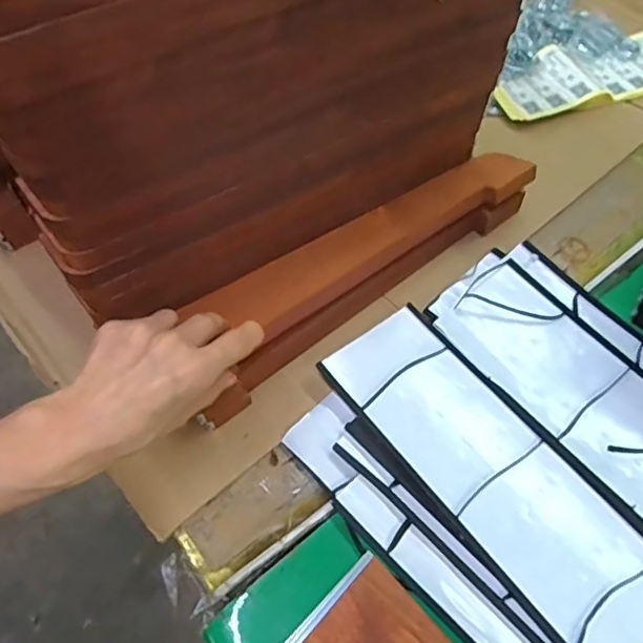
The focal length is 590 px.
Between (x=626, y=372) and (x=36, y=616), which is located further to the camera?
(x=36, y=616)

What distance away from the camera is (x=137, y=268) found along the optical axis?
1.276ft

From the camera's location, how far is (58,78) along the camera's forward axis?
0.870ft

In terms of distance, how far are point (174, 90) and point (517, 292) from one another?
31.7 cm

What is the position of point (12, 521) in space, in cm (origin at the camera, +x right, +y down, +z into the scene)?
(-55.9, 36.2, 105.7)

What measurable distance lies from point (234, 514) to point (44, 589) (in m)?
0.78

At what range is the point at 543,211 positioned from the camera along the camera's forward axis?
0.56 meters

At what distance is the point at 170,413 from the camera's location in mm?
330

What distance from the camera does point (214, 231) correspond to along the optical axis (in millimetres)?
406

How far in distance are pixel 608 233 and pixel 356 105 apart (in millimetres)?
299

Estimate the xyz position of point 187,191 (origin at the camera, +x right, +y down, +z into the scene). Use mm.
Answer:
(-83, -81, 364)

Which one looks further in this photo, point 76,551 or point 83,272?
point 76,551

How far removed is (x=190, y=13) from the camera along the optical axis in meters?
0.28

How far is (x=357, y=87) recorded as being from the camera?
1.256ft

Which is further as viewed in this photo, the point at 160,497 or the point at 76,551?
the point at 76,551

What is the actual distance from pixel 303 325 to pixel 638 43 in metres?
0.56

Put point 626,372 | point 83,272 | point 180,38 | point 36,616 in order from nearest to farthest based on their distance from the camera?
point 180,38
point 83,272
point 626,372
point 36,616

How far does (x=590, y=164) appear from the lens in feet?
1.96

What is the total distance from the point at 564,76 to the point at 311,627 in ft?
1.96

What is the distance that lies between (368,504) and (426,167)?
0.28 metres

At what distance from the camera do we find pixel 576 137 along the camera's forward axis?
614 millimetres

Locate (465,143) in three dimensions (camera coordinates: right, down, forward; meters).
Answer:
(0.126, -0.155, 0.509)

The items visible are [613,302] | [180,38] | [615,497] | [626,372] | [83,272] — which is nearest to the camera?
[180,38]
